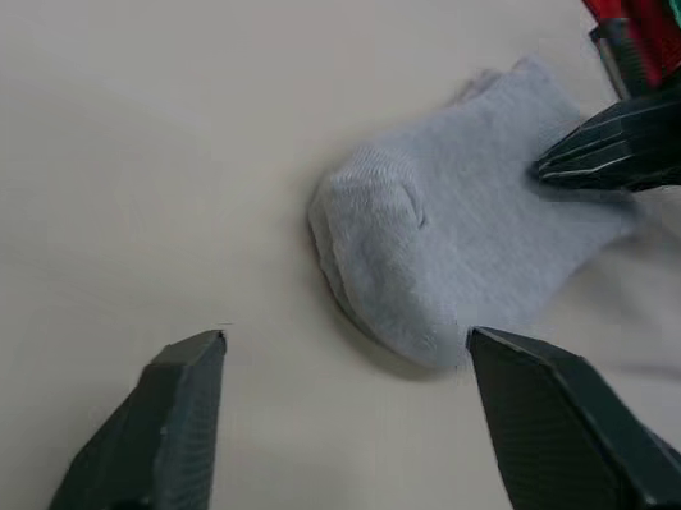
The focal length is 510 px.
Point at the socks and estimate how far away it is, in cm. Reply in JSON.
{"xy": [460, 255], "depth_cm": 15.1}
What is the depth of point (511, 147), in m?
0.182
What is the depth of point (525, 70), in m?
0.201
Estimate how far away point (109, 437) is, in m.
0.064
